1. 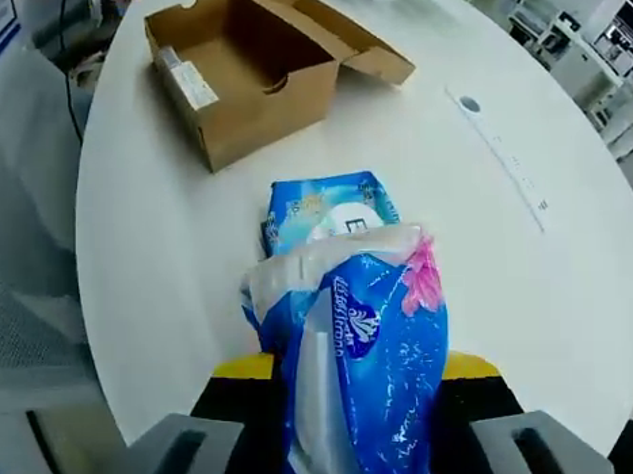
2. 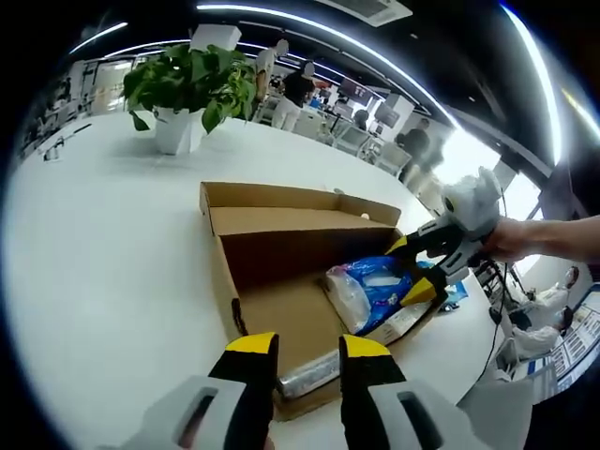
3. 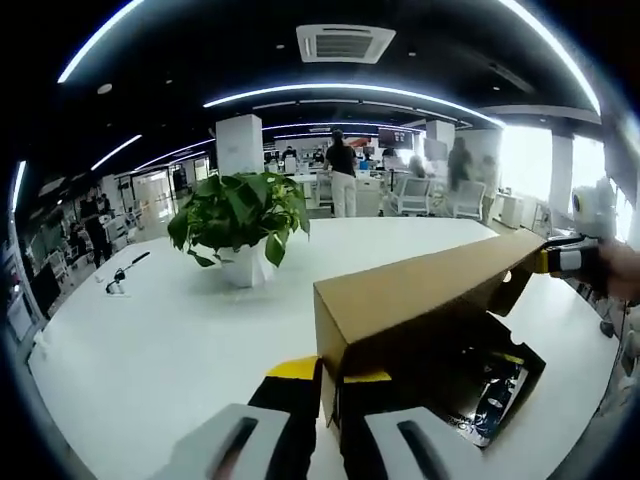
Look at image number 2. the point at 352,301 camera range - 0.24 metres
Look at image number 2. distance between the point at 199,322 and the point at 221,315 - 0.03 metres
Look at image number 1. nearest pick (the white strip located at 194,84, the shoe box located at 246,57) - the white strip
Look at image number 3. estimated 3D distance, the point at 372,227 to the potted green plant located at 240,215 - 0.64 metres
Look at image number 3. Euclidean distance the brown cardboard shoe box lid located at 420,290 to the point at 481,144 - 5.64 metres
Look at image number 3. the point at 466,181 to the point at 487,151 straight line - 2.57 metres
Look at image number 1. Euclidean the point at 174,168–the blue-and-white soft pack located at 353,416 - 0.31 metres
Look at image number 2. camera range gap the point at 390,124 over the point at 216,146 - 2.40 metres
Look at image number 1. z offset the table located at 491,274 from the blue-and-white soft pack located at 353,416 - 0.22 metres
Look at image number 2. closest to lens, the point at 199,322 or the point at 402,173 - the point at 199,322
